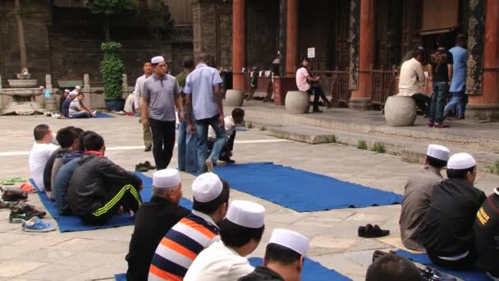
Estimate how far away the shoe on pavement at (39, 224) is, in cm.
600.4
